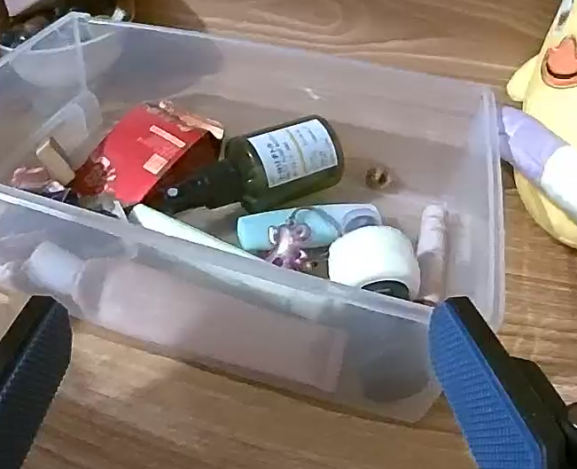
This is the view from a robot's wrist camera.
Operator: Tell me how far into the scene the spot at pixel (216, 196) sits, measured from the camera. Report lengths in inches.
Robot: It's about 10.7 inches away.
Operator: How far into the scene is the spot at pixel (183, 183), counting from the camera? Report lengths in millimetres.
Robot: It's 267 millimetres away.
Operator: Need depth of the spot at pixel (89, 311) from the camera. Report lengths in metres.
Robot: That's 0.227 metres.
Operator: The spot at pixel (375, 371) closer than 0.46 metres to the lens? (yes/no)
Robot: Yes.
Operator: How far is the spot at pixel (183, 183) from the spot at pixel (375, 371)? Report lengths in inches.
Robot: That's roughly 5.3 inches.
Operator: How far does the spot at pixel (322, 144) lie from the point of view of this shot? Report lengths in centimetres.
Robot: 28.2 centimetres from the camera.
